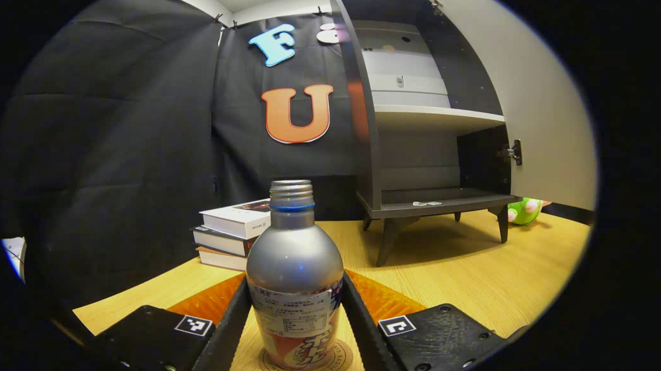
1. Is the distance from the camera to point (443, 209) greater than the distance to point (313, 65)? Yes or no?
No.
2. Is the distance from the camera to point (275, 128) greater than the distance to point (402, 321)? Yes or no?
Yes.
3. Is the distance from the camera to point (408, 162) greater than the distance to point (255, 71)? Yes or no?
No.
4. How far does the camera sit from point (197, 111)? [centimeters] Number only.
67.3
